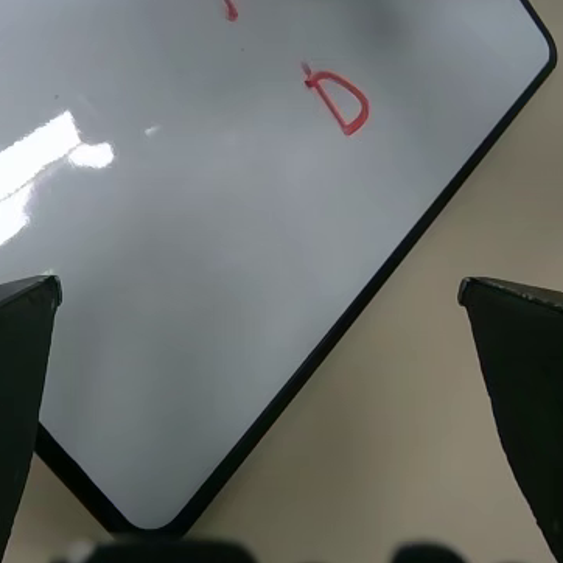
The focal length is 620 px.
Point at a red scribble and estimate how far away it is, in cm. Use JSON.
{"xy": [314, 78], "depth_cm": 17.7}
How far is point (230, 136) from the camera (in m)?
0.159
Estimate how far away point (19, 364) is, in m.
0.085
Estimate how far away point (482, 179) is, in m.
0.213
